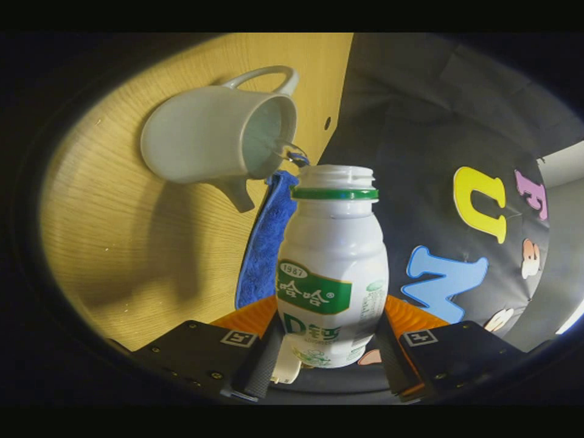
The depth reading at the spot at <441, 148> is 458mm.
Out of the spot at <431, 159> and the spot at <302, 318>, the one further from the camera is the spot at <431, 159>.
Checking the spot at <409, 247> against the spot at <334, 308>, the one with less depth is the spot at <334, 308>.
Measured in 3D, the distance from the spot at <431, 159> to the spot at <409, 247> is 382mm.
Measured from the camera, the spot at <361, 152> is 542mm away.
